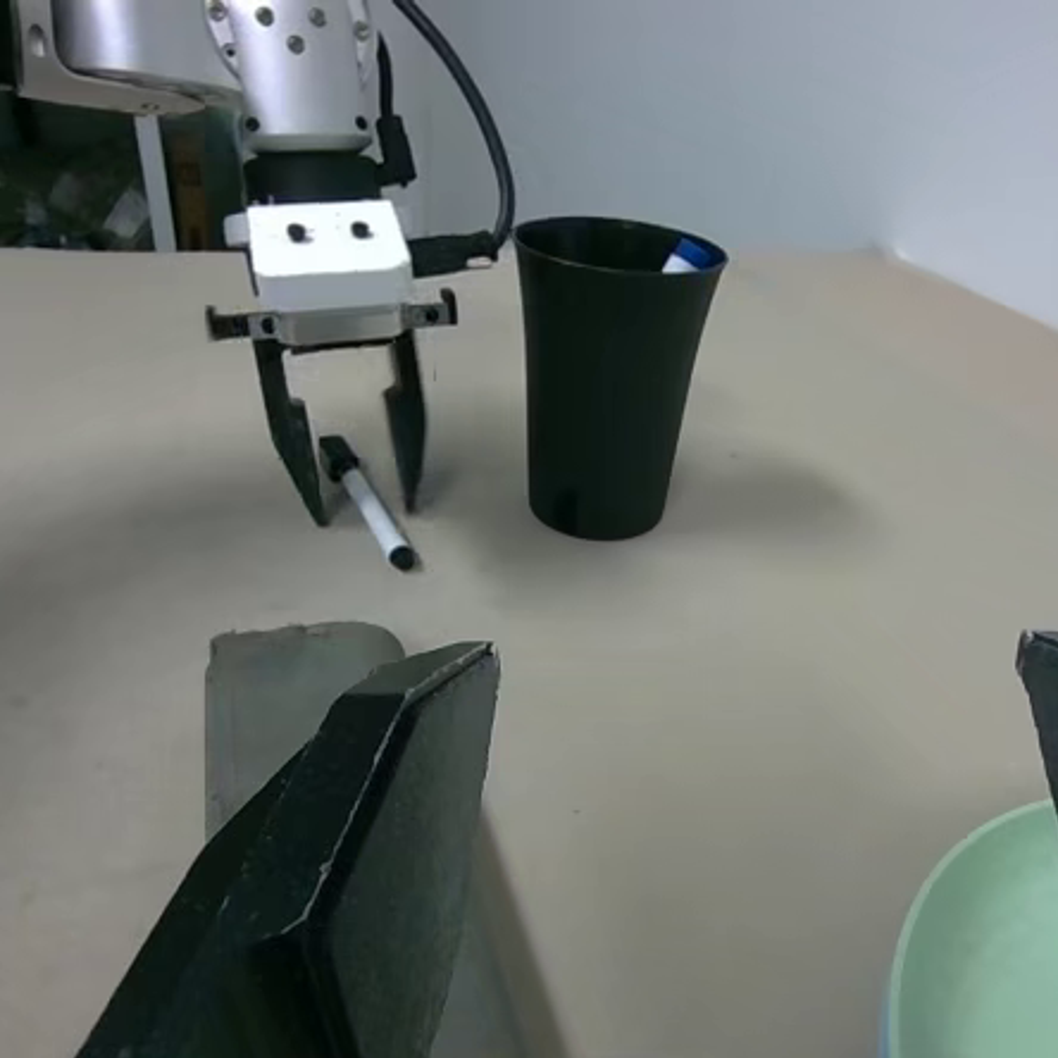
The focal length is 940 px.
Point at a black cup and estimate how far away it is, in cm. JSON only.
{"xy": [611, 406], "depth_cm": 33.5}
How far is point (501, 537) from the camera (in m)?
0.37
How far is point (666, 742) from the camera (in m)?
0.28
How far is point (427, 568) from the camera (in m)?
0.34
